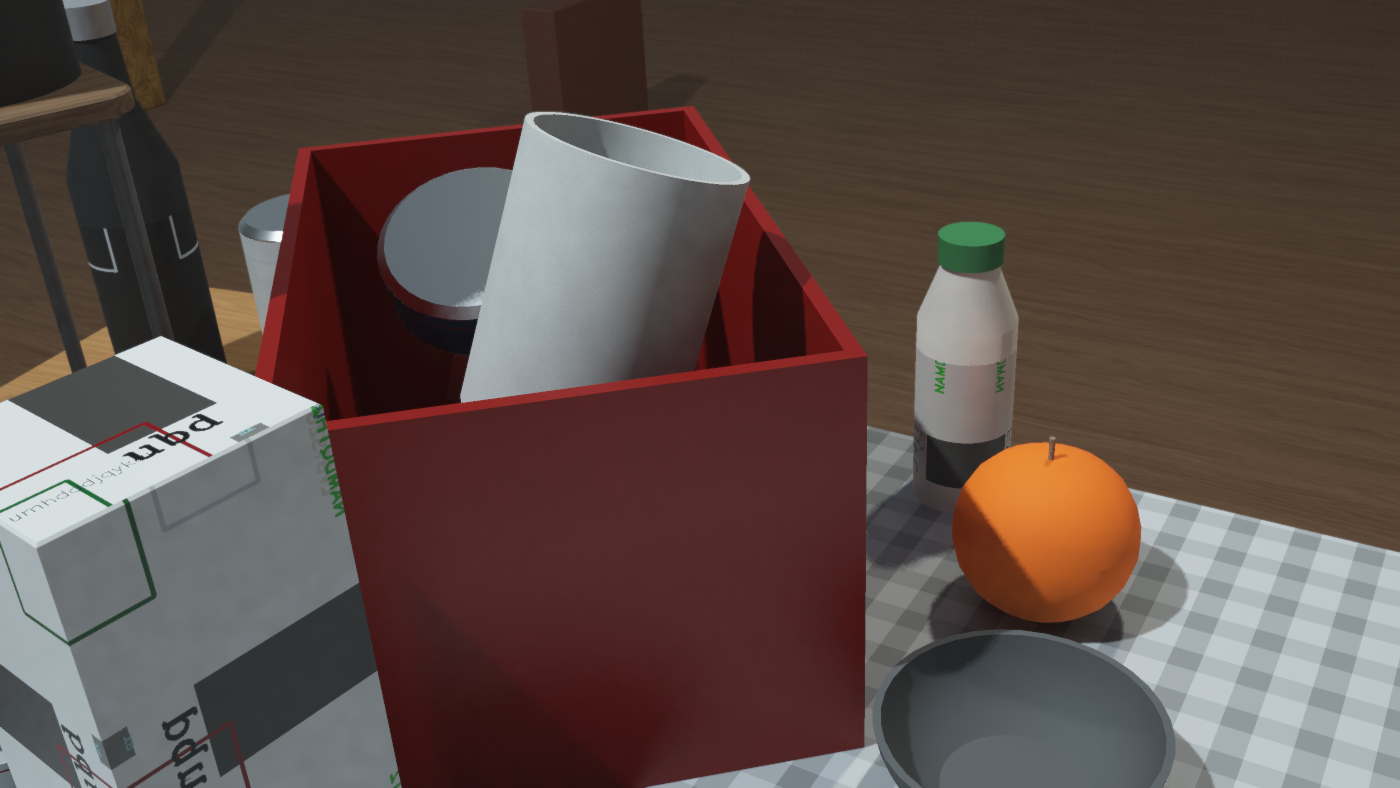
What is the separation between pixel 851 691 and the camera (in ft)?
1.70

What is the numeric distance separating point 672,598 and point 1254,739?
0.768 ft

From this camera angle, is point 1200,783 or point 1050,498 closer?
point 1200,783

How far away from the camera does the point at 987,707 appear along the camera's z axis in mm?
533

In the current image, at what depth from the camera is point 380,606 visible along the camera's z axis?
0.46 meters

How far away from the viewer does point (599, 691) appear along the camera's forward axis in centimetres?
49.4

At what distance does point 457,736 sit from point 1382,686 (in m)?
0.36

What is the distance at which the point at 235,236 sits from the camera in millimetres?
2876

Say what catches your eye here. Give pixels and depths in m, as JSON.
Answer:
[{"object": "bottle", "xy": [963, 364], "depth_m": 0.632}]

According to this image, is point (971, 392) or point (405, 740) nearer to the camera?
point (405, 740)

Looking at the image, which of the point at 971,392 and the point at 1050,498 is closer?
the point at 1050,498

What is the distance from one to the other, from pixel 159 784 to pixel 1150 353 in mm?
2057

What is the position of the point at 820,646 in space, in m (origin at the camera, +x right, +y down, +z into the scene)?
(0.044, 0.093, 0.505)

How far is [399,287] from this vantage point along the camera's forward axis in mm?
586

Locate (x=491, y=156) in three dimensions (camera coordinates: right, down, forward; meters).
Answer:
(-0.106, -0.121, 0.697)

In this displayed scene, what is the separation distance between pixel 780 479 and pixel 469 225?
21.2 cm

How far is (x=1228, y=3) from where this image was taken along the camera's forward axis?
4.21 metres

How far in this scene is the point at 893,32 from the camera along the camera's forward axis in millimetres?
4101
